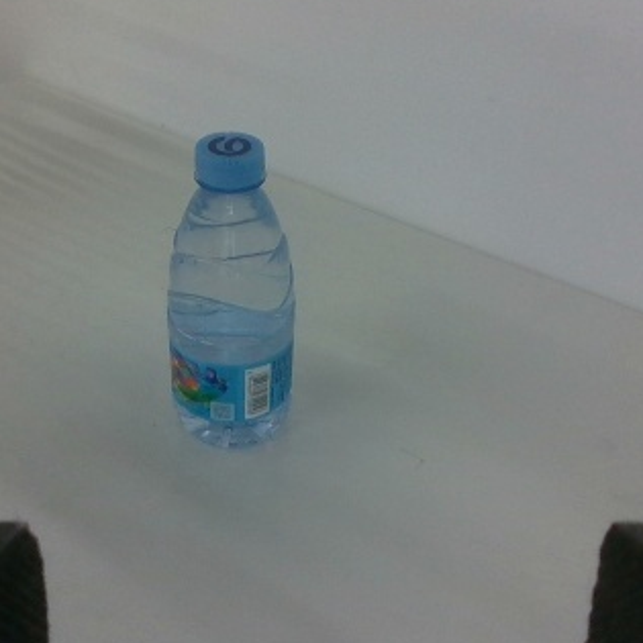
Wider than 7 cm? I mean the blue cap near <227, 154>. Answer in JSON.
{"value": false}
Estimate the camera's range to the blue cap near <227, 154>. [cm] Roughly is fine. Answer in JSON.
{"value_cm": 40}
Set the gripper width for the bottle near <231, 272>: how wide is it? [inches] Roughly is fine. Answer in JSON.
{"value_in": 2}
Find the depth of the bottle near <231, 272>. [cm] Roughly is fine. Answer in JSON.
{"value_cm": 43}
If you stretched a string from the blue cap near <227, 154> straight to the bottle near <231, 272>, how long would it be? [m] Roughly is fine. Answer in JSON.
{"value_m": 0.05}
